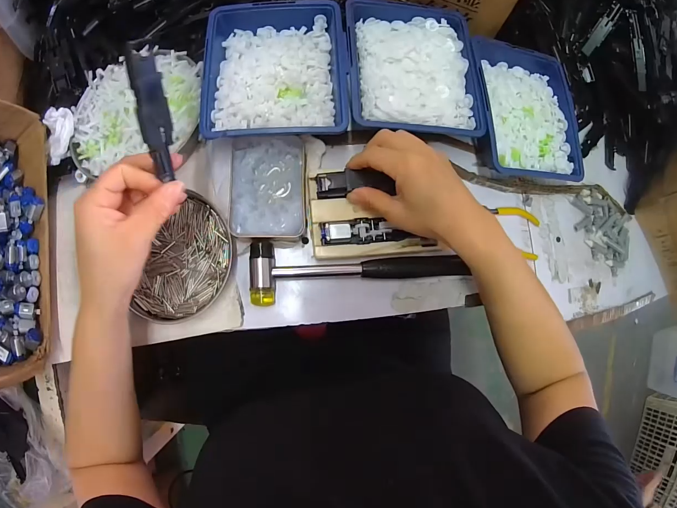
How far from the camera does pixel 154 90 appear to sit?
17.9 centimetres

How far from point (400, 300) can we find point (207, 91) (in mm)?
288

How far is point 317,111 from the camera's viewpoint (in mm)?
317

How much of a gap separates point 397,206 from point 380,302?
0.343 ft

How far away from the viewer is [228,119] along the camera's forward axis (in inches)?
11.85

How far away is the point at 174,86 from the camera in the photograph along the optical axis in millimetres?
306

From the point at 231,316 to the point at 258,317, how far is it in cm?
2.7

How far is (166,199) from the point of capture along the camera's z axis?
21.4 centimetres

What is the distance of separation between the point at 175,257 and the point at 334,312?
172mm

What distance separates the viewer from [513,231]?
0.363m

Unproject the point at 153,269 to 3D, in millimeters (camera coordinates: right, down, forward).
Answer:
(-191, 16, 314)

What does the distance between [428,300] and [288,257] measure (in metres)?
0.152

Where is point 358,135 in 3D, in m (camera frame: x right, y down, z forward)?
(0.024, -0.130, 0.358)

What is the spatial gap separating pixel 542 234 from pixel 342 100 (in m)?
0.286

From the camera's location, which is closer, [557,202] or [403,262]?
[403,262]

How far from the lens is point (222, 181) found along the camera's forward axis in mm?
341

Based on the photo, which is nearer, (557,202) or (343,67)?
(343,67)

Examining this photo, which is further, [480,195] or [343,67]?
[480,195]

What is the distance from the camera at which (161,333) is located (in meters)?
0.310

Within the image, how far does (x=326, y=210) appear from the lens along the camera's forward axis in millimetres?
325

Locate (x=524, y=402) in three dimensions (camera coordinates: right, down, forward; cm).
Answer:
(20.4, 15.7, 29.9)
